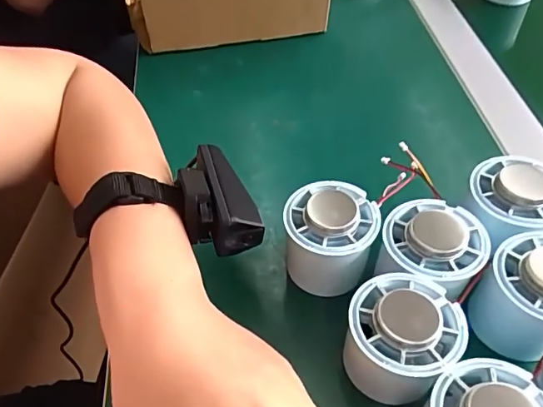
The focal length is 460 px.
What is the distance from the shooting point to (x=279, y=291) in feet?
1.004

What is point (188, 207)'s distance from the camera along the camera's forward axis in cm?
26.6

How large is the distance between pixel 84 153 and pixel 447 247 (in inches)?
9.35

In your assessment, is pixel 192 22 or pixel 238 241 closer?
pixel 238 241

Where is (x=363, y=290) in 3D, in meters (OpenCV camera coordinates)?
(0.047, 0.047, 0.244)

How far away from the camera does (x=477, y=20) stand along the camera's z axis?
0.585 meters

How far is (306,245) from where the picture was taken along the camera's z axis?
26.4 cm

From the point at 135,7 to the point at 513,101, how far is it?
0.577 m

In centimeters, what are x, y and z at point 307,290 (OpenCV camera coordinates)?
(2.2, 5.7, 29.9)

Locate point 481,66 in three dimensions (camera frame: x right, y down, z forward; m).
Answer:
(0.292, -0.190, 0.703)

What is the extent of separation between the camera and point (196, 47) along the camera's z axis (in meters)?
0.485

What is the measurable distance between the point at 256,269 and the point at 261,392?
13.5cm

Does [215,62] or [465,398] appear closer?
[465,398]

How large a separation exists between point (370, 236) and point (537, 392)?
10.5 cm

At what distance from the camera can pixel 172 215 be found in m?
0.259

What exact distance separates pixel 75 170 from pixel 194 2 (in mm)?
206

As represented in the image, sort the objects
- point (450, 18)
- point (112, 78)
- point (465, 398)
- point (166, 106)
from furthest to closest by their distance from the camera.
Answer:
point (450, 18)
point (166, 106)
point (112, 78)
point (465, 398)

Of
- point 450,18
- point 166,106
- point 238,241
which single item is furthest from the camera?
point 450,18

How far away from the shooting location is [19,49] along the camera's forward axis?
31.7cm

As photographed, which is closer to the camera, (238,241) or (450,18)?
(238,241)

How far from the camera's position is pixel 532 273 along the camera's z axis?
24.7 cm

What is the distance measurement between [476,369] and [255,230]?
13.0cm

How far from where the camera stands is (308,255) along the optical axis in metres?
0.267
